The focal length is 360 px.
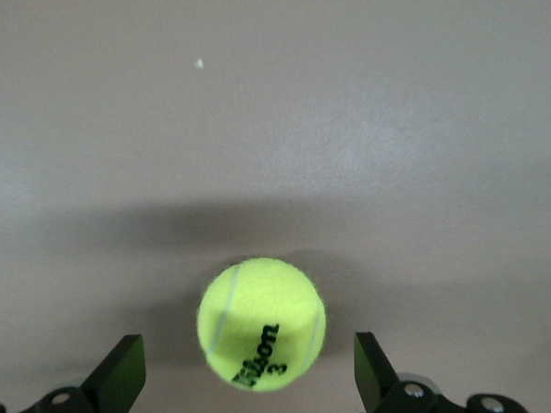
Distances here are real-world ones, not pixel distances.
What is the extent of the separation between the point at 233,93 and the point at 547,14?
188mm

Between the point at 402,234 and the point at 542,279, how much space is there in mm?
91

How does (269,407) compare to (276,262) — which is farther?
(269,407)

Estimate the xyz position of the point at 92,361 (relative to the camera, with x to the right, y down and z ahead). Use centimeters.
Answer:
(-11.8, 10.0, 22.7)

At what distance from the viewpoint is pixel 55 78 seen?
0.218 meters

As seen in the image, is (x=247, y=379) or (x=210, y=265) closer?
(x=247, y=379)

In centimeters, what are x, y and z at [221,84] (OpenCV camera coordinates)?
(-3.2, -7.3, 21.6)

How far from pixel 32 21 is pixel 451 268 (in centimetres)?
29.6

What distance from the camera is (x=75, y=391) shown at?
0.108 meters

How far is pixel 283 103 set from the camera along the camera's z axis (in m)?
0.216

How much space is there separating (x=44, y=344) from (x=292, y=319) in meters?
0.168

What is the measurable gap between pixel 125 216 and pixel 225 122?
8.5cm

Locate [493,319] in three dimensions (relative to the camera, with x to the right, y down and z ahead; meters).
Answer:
(0.135, 0.070, 0.220)

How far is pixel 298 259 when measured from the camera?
22.1 centimetres

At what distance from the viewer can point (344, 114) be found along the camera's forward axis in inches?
8.48

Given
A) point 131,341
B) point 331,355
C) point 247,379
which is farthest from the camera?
point 331,355

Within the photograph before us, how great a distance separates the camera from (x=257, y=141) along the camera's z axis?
218mm

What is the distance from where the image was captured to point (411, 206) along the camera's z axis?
0.218 m

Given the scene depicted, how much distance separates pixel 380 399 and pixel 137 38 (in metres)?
0.225

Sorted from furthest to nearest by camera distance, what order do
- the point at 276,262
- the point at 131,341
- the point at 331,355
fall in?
the point at 331,355 > the point at 276,262 > the point at 131,341

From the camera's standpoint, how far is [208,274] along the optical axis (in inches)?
8.78

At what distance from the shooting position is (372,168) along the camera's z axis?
0.217 metres

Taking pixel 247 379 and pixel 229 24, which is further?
pixel 229 24
